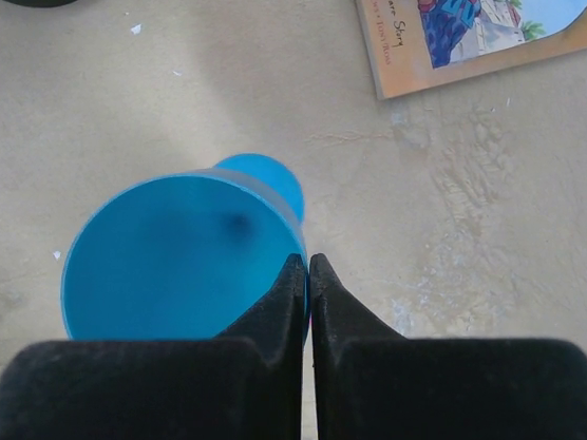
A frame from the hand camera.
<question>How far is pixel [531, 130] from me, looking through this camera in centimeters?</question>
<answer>29.7 centimeters</answer>
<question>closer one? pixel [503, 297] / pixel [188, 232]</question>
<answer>Pixel [188, 232]</answer>
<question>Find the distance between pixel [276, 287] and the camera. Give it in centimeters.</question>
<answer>10.7 centimeters</answer>
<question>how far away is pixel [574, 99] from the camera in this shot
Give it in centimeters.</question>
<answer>29.3 centimeters</answer>
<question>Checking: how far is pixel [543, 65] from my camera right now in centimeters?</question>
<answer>28.7 centimeters</answer>
